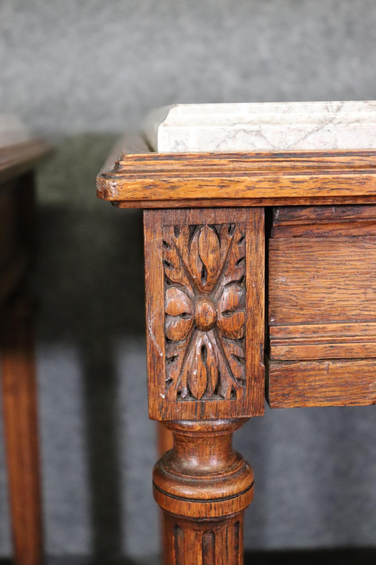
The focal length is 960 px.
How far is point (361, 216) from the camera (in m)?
0.48
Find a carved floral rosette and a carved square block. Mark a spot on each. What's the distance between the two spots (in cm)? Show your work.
Carved floral rosette: at (205, 311), depth ≈ 47.7 cm
Carved square block: at (204, 313), depth ≈ 47.7 cm
Gap across the image ≈ 0.1 cm
Depth gap = 47.7 − 47.7 = 0.0 cm
Straight-line distance = √(gap across the image² + depth gap²) = √(0.1² + 0.0²) = 0.1 cm
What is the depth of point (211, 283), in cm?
47.7
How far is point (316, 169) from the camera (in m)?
0.45
